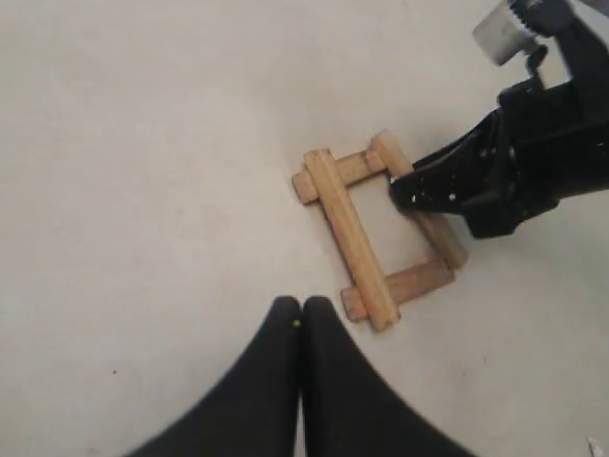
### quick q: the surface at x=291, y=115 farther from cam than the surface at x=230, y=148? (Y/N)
Y.

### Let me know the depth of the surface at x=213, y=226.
Approx. 251 millimeters.

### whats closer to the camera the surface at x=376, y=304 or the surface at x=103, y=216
The surface at x=103, y=216.

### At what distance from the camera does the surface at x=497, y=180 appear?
Approx. 291 millimeters.

